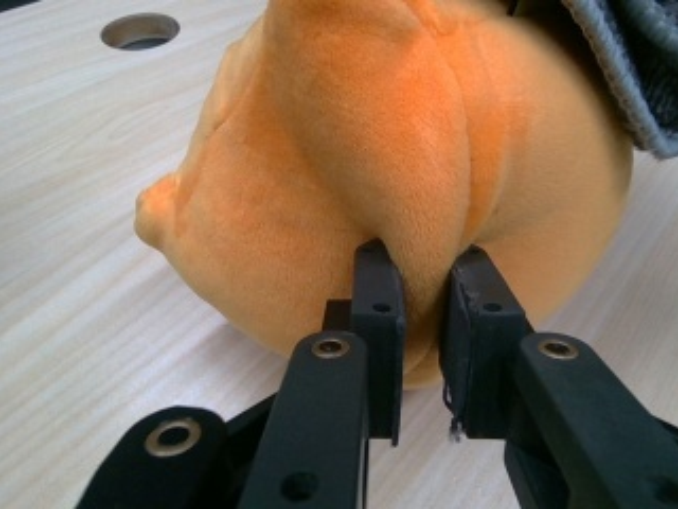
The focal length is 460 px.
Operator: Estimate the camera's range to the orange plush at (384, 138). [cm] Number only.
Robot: 10.0
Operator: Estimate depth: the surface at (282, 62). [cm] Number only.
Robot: 10.4
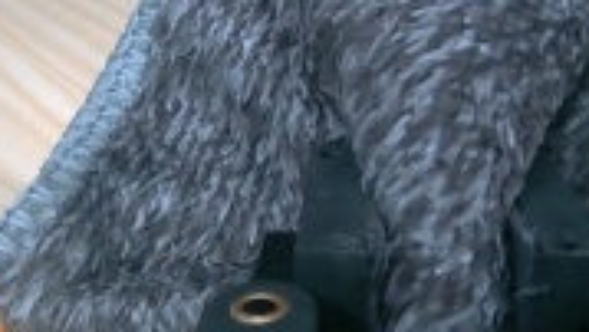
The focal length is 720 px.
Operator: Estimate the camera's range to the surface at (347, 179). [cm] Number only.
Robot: 8.6
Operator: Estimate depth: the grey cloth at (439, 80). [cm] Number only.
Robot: 8.0
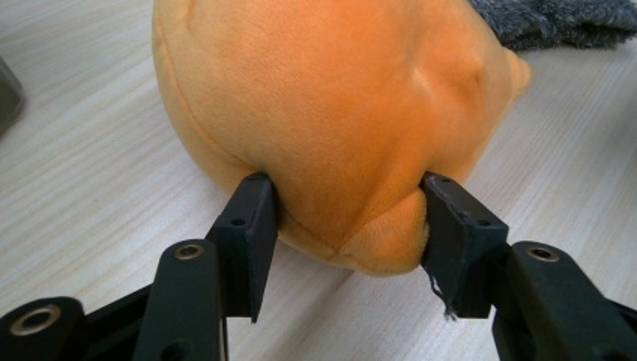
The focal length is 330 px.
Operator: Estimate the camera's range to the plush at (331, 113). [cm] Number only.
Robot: 9.8
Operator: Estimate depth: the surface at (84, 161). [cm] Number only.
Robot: 16.4
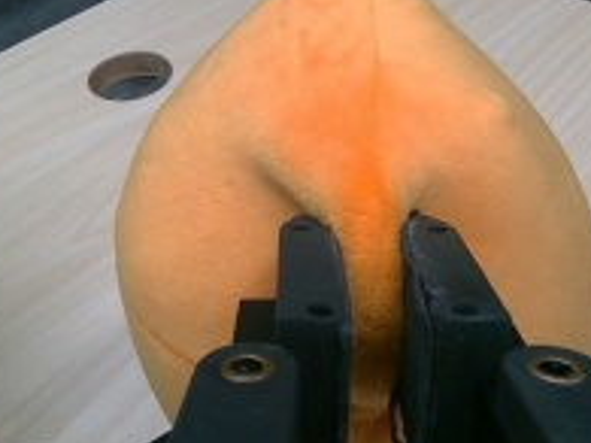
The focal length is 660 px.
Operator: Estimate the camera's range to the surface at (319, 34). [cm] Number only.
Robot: 11.1
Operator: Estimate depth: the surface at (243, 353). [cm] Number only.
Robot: 7.2
